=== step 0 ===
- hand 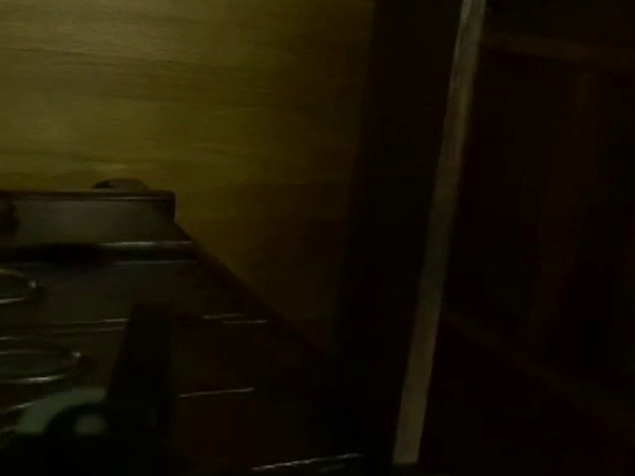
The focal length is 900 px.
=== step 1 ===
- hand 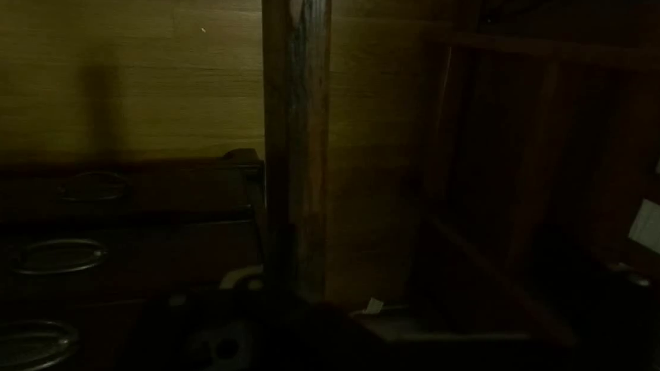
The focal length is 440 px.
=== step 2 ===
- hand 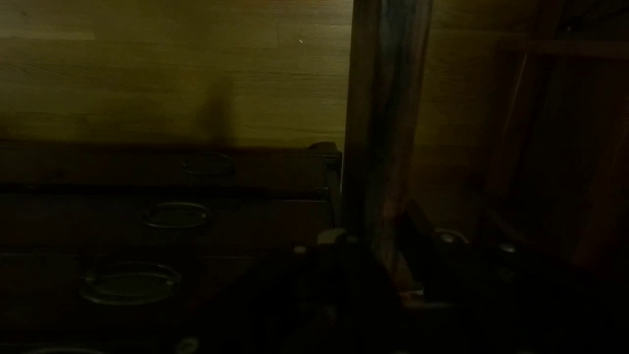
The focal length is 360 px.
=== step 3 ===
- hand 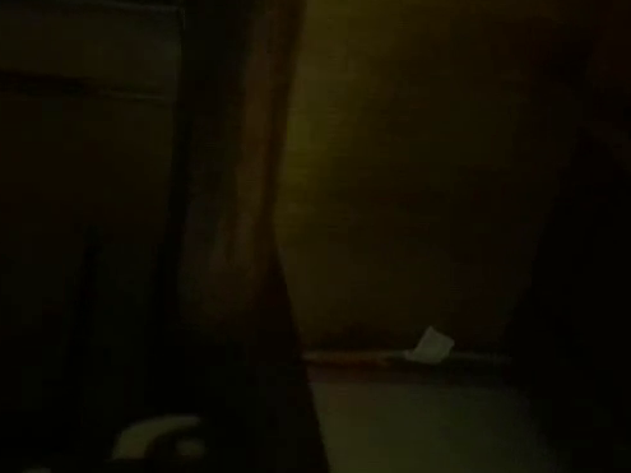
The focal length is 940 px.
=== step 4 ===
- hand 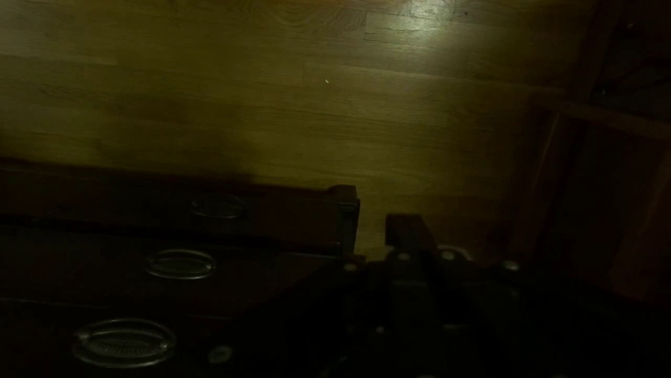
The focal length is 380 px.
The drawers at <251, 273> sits 56 cm from the camera.
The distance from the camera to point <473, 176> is 97 cm.
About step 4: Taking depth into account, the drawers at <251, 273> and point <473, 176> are 64 cm apart.
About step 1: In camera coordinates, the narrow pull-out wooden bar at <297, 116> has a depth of 19 cm.
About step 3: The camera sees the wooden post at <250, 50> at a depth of 18 cm.
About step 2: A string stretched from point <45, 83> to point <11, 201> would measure 45 cm.
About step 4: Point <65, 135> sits 94 cm from the camera.
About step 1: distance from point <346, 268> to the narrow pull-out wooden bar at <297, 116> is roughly 102 cm
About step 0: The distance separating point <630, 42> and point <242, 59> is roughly 53 cm.
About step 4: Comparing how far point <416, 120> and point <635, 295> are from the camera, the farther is point <416, 120>.
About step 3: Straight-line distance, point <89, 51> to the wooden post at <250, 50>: 31 cm.
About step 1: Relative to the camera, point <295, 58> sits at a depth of 18 cm.
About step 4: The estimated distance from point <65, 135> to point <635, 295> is 120 cm.
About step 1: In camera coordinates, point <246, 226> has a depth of 63 cm.
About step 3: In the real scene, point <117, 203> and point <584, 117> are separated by 67 cm, point to point.
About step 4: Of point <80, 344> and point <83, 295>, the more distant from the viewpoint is point <83, 295>.
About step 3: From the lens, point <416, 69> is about 101 cm away.
